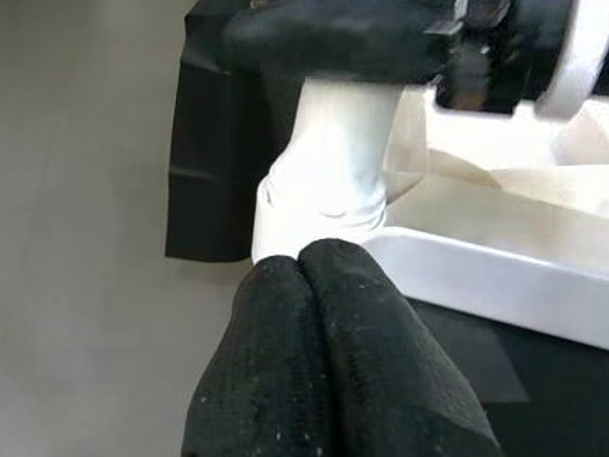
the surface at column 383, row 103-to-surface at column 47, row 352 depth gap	71.1 centimetres.
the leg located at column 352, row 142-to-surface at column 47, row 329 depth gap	72.8 centimetres.
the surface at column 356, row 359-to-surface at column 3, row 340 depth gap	86.2 centimetres.
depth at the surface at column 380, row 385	6.3 centimetres.
